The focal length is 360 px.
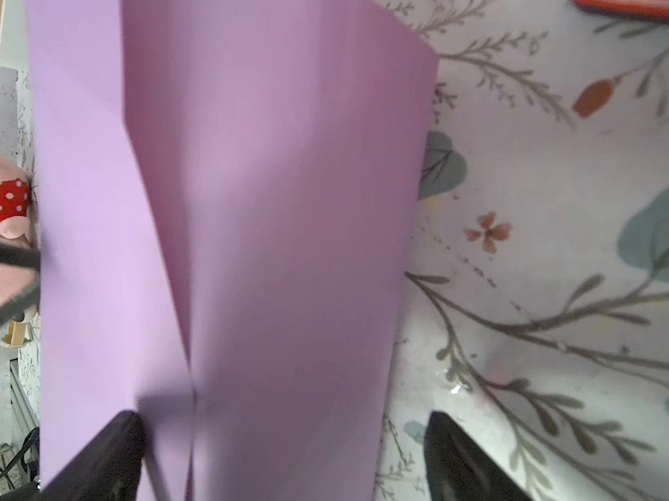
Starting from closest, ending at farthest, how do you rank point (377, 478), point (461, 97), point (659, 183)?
point (659, 183) < point (461, 97) < point (377, 478)

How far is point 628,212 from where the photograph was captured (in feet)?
0.306

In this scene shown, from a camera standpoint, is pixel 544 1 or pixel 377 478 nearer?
pixel 544 1

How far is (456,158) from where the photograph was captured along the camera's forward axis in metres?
0.114

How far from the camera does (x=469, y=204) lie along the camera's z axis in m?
0.113

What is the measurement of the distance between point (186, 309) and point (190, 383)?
15mm

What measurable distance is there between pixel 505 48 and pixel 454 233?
4.9 cm

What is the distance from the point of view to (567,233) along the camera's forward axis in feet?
0.329

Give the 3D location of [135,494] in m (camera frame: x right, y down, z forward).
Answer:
(-0.051, 0.058, 0.090)

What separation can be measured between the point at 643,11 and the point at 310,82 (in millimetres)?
72

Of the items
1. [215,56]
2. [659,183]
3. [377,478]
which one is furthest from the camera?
[377,478]

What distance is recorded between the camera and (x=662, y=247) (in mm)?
90

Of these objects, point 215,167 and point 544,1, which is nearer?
point 215,167

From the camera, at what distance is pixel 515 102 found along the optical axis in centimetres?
10.4

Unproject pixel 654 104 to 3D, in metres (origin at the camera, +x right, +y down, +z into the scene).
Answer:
(0.069, -0.030, 0.089)

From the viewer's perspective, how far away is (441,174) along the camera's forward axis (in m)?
0.117

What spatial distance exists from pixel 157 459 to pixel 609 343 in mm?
110

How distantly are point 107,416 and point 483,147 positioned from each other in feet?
0.436

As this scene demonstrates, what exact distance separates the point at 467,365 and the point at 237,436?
7.1 centimetres

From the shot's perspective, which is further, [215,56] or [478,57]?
[478,57]

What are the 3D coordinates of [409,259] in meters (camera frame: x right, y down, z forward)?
(0.024, 0.002, 0.125)

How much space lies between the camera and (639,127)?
0.091 meters

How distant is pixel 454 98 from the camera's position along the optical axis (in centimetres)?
11.3
